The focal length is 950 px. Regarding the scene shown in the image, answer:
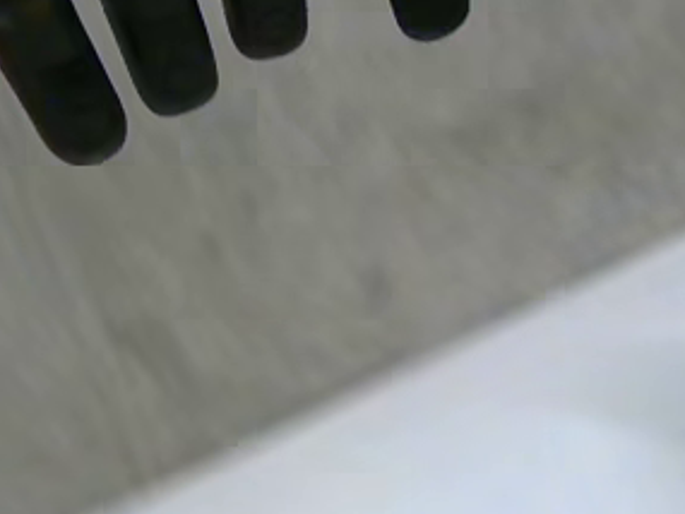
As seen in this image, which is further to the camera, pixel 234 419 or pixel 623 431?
pixel 234 419

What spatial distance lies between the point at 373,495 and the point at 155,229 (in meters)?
0.250

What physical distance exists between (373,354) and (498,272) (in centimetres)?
13.2

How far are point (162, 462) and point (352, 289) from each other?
190 mm

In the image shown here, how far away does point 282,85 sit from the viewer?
0.700m

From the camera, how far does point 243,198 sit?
0.693m

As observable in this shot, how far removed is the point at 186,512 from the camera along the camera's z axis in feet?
2.015

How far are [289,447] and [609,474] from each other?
264 mm

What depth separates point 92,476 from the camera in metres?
0.656

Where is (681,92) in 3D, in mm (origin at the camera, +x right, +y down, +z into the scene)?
(316, -154, 864)

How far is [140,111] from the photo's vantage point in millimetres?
659

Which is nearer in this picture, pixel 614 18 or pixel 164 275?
pixel 164 275

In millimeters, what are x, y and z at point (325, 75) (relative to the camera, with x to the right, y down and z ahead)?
(-11, -135, 715)

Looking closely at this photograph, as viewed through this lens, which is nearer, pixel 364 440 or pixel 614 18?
pixel 364 440

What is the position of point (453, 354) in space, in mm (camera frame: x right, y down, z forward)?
(89, 78, 749)

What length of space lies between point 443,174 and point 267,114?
0.154m

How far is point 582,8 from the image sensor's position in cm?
81.2

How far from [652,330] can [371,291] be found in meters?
0.216

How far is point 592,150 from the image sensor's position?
823 millimetres

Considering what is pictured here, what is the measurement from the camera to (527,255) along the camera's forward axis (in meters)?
0.798

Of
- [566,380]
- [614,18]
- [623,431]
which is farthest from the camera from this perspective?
[614,18]

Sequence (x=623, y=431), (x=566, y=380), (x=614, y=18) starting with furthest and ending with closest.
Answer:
1. (x=614, y=18)
2. (x=566, y=380)
3. (x=623, y=431)

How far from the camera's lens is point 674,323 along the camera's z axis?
2.122 ft
